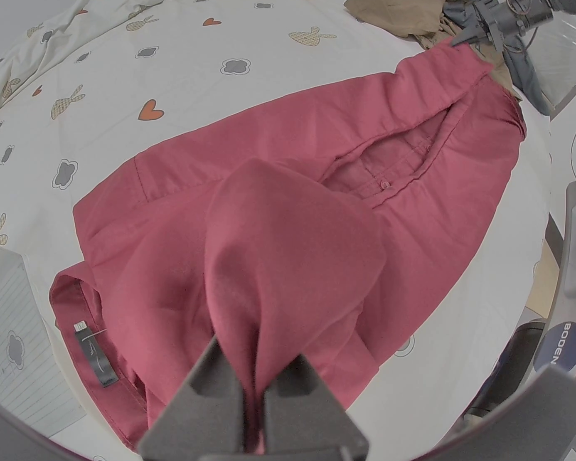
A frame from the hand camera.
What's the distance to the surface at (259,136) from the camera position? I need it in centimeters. 18.7 centimeters from the camera.
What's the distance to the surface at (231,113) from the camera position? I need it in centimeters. 22.4 centimeters from the camera.
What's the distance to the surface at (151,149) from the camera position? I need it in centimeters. 16.4 centimeters from the camera.
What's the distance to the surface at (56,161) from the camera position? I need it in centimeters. 18.0 centimeters from the camera.
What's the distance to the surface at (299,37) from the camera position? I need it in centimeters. 28.6 centimeters from the camera.
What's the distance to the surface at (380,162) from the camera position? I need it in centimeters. 21.7 centimeters from the camera.
